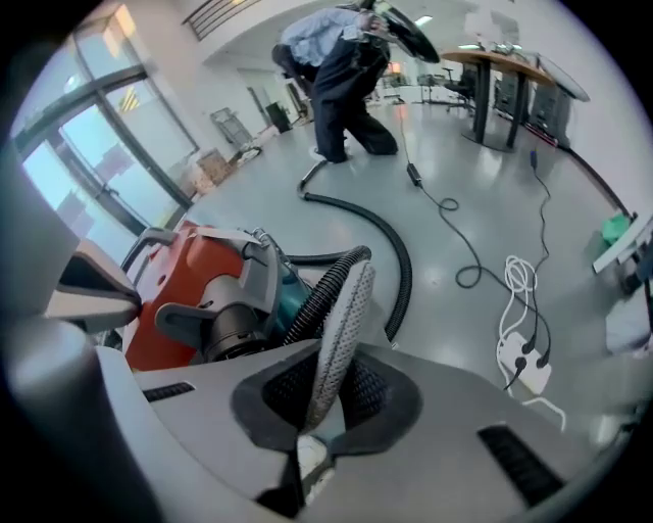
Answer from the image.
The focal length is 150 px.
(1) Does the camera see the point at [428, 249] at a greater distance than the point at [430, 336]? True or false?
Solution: True.
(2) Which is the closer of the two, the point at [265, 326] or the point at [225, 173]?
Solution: The point at [265, 326].
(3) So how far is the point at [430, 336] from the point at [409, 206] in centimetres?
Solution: 51.8 cm.
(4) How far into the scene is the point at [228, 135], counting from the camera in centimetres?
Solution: 205.2 cm.
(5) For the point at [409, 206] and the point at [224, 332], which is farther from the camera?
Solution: The point at [409, 206].
